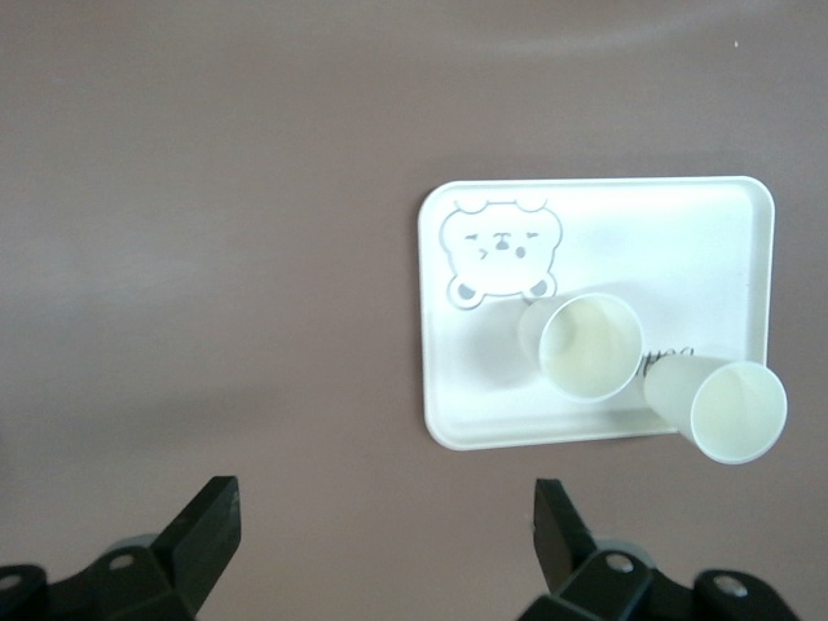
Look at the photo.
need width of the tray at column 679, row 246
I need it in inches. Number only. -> 12.2
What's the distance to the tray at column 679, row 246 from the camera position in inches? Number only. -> 17.0
